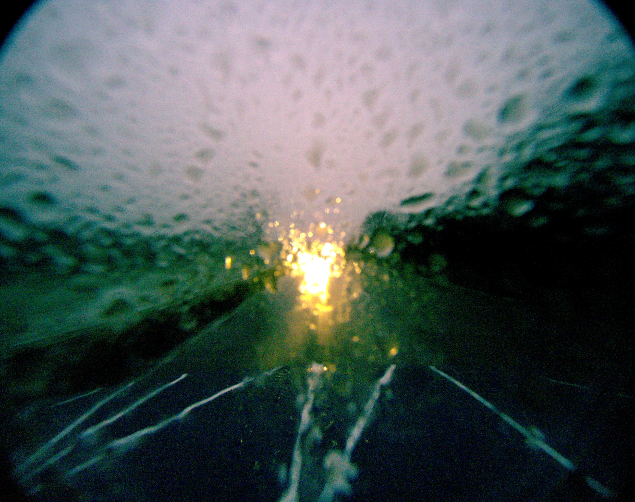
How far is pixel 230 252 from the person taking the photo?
7.55m

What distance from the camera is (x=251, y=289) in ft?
31.9

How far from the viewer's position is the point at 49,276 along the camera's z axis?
5515cm

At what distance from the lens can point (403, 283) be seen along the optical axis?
35.4ft

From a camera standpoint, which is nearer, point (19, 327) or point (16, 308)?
point (19, 327)

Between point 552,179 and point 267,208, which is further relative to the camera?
point 267,208

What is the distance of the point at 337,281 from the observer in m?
12.3

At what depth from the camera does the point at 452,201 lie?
2055 centimetres

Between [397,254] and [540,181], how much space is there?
18479mm

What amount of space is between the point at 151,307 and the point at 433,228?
84.5 feet

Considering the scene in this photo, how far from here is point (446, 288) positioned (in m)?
9.27

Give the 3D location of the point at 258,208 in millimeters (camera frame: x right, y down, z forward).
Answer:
(-5142, -3798, 19014)

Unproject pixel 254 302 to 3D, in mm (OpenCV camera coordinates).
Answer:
(-2206, 1694, 7699)

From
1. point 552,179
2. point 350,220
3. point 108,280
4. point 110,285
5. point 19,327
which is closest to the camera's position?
point 350,220

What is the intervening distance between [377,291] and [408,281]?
3613 millimetres

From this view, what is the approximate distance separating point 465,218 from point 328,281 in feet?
38.6

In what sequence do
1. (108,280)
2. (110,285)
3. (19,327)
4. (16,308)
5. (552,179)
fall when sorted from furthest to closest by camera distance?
(108,280), (110,285), (16,308), (19,327), (552,179)

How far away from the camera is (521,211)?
440 inches

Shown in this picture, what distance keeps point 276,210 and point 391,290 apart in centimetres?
1583

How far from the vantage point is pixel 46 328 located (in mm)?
13648

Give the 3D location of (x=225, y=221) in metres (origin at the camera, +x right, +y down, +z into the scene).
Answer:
(-8.53, -2.89, 20.34)

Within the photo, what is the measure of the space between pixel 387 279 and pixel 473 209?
8.16 metres
